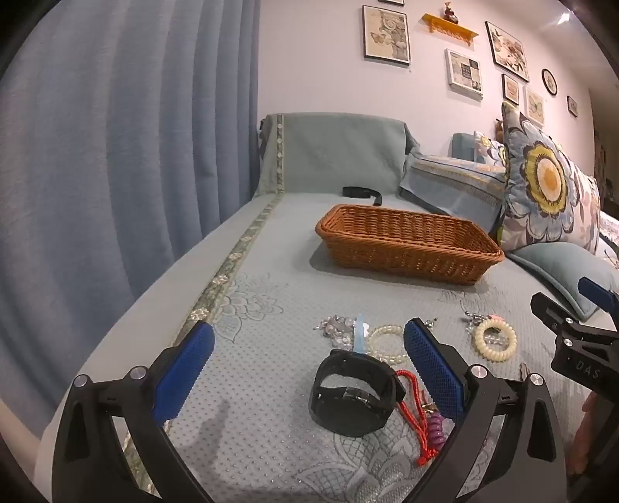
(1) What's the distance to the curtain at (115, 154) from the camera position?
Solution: It's about 300 millimeters away.
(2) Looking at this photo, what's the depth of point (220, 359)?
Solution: Maybe 197 millimeters.
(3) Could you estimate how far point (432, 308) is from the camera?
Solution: The camera is 262 millimeters from point (432, 308).
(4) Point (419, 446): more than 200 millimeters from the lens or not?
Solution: no
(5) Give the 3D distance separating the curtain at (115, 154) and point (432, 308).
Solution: Around 571 millimeters.
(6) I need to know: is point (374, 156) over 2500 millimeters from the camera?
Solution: no
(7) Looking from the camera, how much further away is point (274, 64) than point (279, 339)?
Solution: Close to 849 millimeters.
